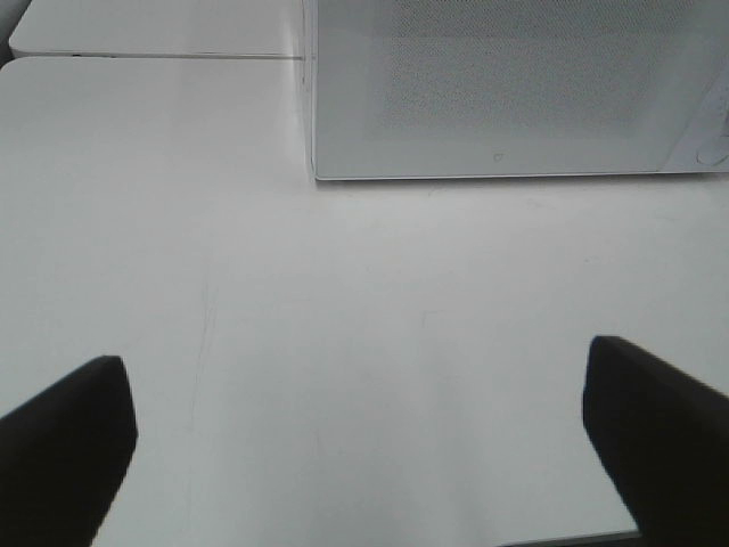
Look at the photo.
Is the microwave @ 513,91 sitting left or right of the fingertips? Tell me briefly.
That's right.
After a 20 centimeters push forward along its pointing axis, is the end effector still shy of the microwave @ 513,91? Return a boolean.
true
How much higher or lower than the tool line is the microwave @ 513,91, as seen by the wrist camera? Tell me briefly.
It's 2.6 centimeters up.
